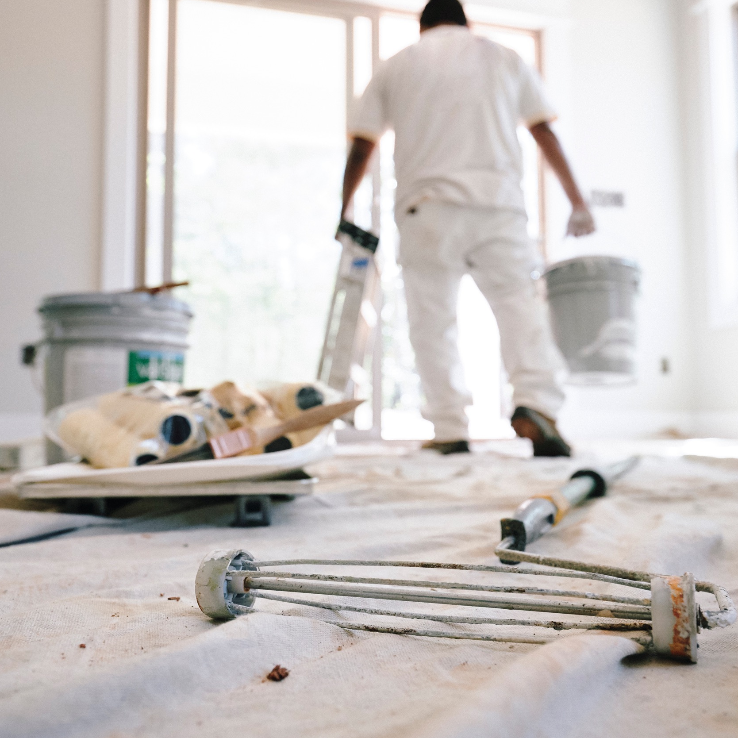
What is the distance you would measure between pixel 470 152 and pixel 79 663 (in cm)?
194

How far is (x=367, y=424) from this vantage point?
3.43 m

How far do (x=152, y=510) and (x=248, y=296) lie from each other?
252cm

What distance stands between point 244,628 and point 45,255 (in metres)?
2.94

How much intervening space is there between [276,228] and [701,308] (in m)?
2.46

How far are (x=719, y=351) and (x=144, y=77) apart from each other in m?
3.35

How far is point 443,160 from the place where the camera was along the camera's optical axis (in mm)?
2101

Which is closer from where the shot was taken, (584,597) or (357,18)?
(584,597)

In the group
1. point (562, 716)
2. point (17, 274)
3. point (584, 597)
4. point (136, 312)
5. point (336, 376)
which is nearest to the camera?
point (562, 716)

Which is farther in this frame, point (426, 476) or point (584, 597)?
point (426, 476)

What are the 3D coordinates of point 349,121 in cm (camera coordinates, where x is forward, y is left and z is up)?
(224, 7, 85)

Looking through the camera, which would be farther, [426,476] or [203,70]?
[203,70]

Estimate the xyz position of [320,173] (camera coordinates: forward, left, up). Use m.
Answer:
(3.63, 0.27, 1.09)

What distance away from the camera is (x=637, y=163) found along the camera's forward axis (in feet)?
12.5

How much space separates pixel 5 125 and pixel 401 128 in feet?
6.44

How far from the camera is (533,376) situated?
82.8 inches

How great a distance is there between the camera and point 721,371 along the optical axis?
3.58 m

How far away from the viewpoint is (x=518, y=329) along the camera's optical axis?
213 centimetres

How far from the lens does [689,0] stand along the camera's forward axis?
386cm

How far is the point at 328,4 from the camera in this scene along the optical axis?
3419 mm

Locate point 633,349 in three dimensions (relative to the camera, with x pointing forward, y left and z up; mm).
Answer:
(2409, -972, 72)

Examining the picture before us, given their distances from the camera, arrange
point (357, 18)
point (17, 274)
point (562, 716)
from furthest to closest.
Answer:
point (357, 18) > point (17, 274) > point (562, 716)

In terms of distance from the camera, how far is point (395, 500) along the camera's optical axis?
1222 mm
